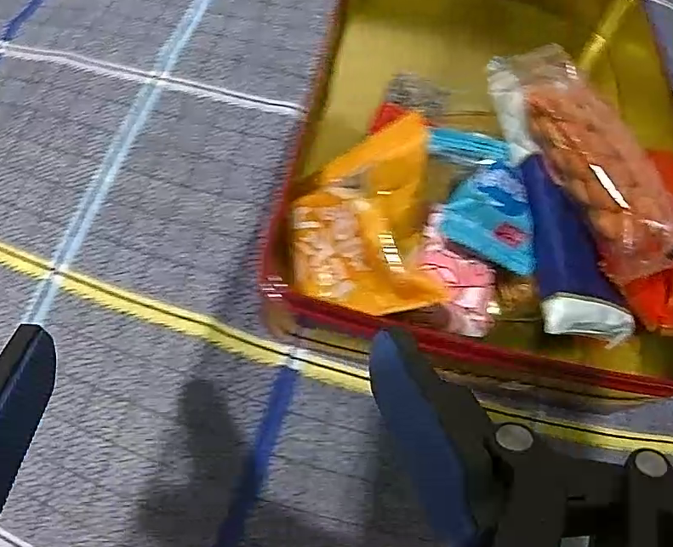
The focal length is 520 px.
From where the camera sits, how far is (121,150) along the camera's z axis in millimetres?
215

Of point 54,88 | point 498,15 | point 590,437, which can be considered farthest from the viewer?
point 498,15

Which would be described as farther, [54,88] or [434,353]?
[54,88]

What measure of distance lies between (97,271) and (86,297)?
1.2 centimetres

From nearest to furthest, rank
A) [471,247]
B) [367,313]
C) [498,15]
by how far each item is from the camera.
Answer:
[367,313] → [471,247] → [498,15]

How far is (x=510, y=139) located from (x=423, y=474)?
155mm

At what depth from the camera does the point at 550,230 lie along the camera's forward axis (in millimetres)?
179

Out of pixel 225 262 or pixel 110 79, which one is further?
pixel 110 79

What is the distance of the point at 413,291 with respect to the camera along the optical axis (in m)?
0.16

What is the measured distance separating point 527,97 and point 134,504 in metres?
0.20

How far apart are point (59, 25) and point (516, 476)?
0.966 feet

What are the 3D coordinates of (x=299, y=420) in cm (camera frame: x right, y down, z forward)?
(-1.2, 5.4, 18.6)

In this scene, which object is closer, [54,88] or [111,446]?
[111,446]

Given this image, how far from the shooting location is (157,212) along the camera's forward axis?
0.21 meters

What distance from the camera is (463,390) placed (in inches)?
3.77

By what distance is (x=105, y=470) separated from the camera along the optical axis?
0.17 m

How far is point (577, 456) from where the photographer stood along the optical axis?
0.20 metres

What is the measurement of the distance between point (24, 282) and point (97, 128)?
8.1 centimetres

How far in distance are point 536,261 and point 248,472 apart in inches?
4.96

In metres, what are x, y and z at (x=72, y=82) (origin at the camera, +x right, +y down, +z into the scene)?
(-0.129, -0.094, 0.224)

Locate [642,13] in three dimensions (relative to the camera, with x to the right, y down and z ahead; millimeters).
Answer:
(185, -134, 236)

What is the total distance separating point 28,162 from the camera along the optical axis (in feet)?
0.67

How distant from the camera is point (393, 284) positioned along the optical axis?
15.8 cm
